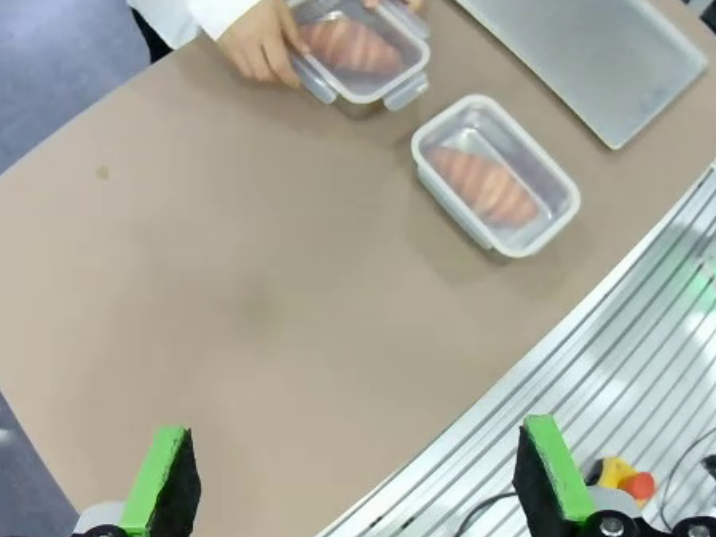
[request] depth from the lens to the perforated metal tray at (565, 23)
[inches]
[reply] 31.2
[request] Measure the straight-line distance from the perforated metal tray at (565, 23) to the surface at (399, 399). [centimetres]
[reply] 61.0
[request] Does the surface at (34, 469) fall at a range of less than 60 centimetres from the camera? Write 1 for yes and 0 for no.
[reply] 0
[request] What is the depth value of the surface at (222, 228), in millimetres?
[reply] 662
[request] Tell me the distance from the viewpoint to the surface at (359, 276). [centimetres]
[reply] 65.6
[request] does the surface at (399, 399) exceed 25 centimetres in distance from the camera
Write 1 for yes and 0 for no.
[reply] 1
